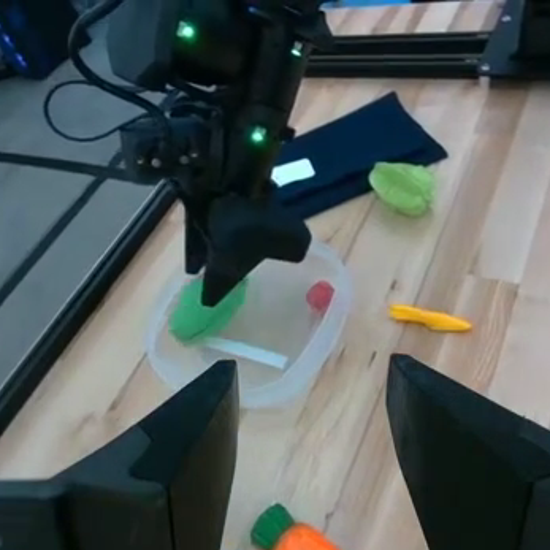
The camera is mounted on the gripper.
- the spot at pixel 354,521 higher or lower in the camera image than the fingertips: lower
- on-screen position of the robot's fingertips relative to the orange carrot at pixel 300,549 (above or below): above
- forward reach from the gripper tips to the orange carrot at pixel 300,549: 15.6 centimeters
